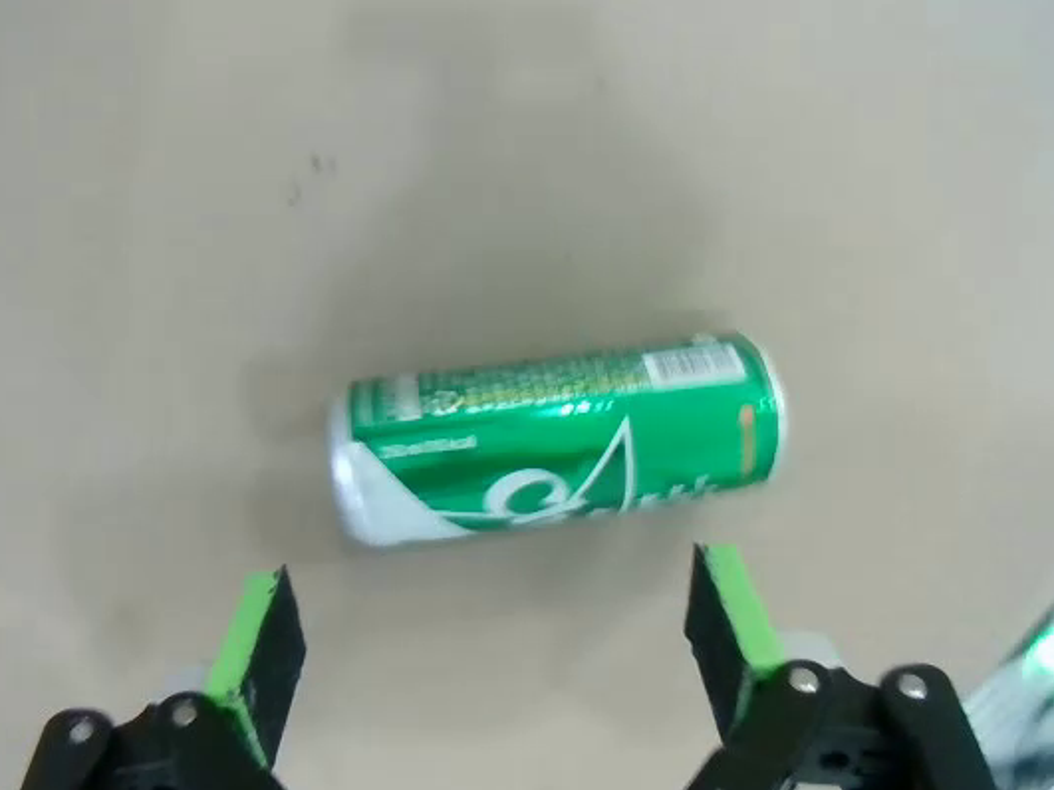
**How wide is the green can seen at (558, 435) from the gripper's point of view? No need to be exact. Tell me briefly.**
The estimated width of the green can seen at (558, 435) is 5cm.

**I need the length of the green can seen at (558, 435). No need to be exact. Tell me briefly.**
Along its longest axis, the green can seen at (558, 435) measures 13cm.

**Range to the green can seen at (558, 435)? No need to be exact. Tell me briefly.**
The green can seen at (558, 435) is at a depth of 20cm.

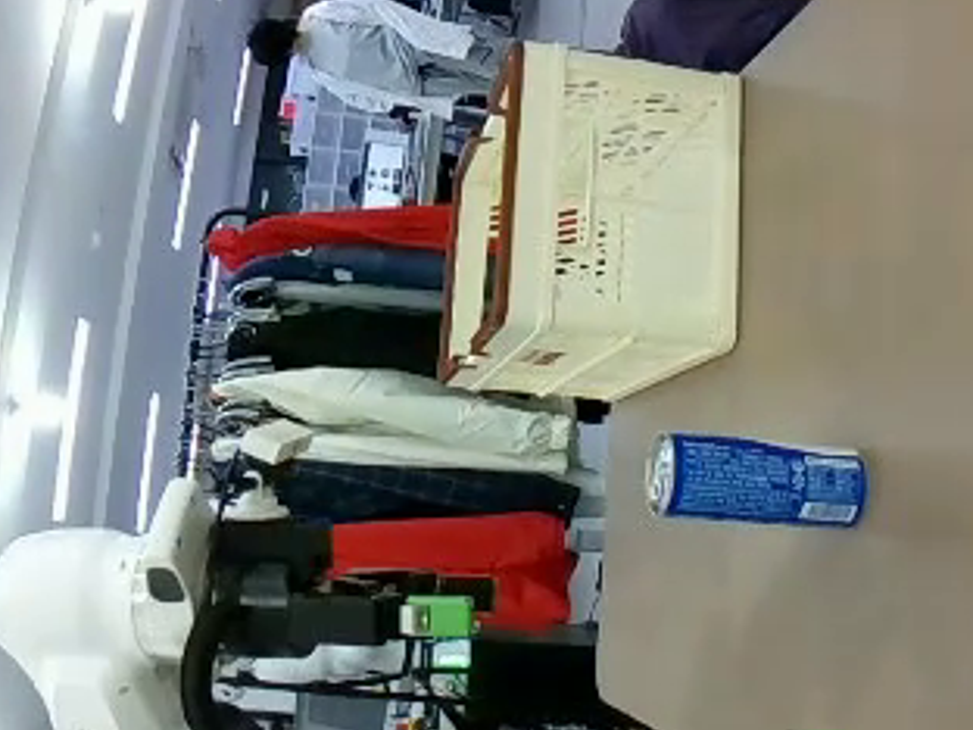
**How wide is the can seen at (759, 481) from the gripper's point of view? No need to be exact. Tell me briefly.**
The estimated width of the can seen at (759, 481) is 5cm.

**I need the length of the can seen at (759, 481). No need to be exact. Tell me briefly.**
Along its longest axis, the can seen at (759, 481) measures 14cm.

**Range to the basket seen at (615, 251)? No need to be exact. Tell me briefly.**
The basket seen at (615, 251) is at a depth of 91cm.

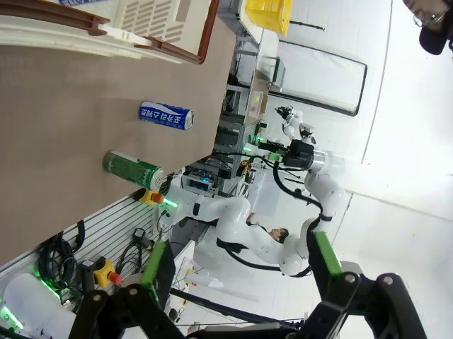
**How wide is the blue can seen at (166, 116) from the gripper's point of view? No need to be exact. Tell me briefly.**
The estimated width of the blue can seen at (166, 116) is 5cm.

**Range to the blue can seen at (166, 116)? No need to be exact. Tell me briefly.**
The blue can seen at (166, 116) is at a depth of 58cm.

